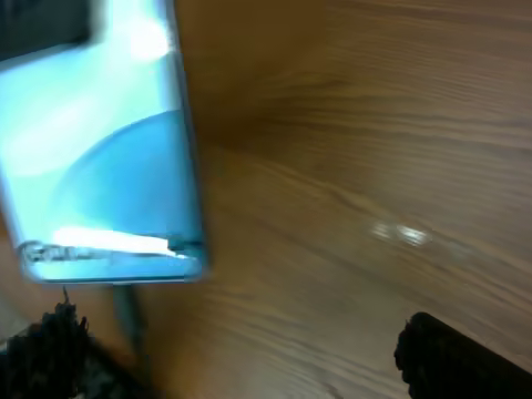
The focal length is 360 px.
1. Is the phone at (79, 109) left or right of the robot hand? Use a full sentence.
Aligning the TCP with the phone at (79, 109) requires a shift to the left.
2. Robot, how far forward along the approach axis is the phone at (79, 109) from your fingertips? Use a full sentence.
To be level with the phone at (79, 109), the gripper must still advance 1.8 inches.
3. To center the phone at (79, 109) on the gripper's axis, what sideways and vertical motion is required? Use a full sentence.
The in-plane displacement from the gripper axis to the phone at (79, 109) amounts to 2.2 inches left and 1.9 inches up.
